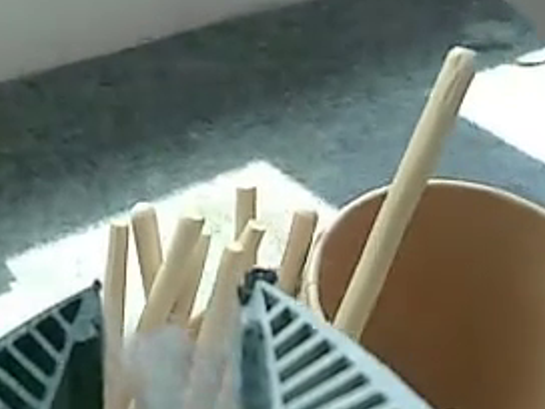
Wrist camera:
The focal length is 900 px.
* **range to the tan paper cup at pixel (513, 329) (millimetres):** 245
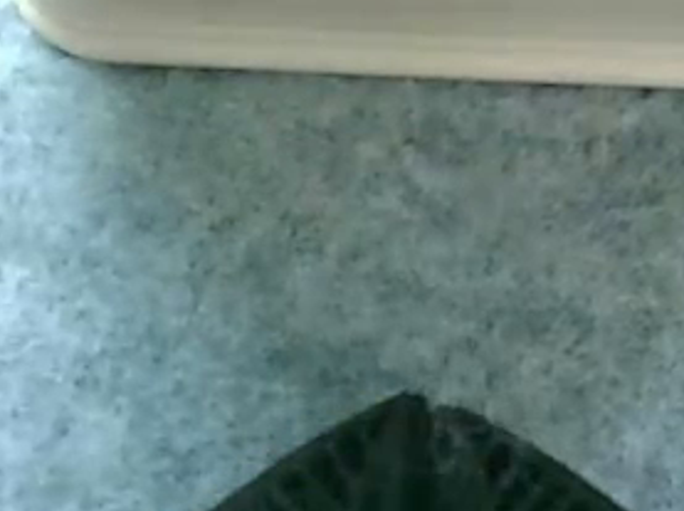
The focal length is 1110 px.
* **range to pixel (146, 346) (millimetres):** 154
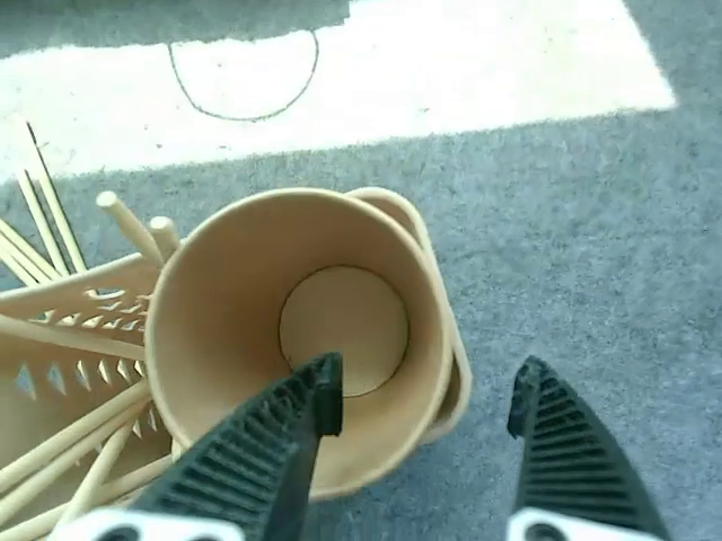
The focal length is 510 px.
* **range to pixel (86, 151) (millimetres):** 332
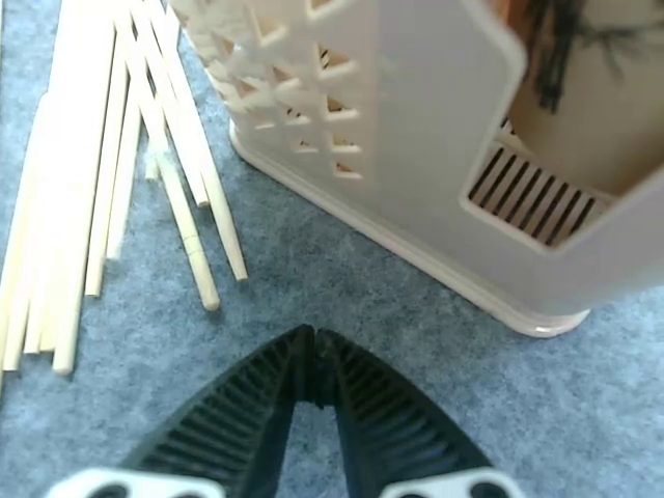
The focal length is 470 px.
* **range to the basket at pixel (415, 135) (millimetres):** 97
